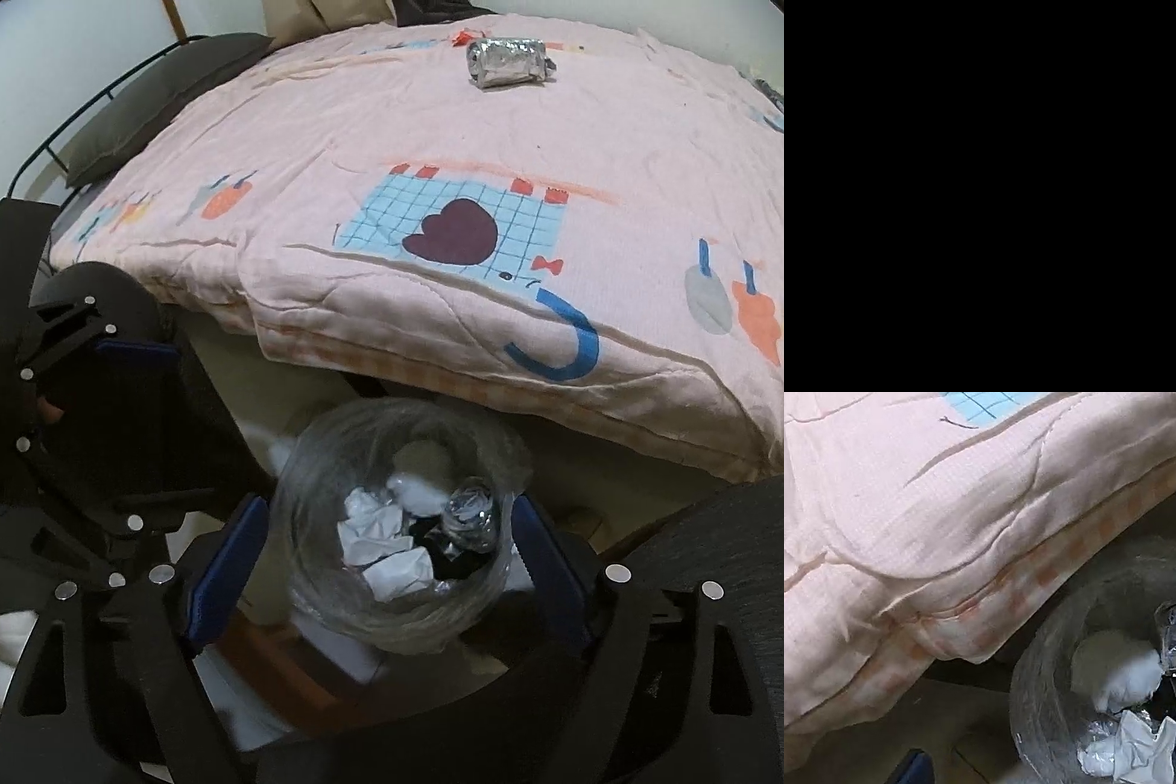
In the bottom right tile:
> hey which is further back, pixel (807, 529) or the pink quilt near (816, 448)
the pink quilt near (816, 448)
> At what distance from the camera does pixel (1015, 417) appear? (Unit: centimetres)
about 14.3 cm
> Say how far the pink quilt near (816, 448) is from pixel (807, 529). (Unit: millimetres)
about 50 mm
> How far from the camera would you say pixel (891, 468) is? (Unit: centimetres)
about 15.0 cm
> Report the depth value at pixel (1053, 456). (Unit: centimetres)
about 14.0 cm
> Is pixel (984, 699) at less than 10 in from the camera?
nope
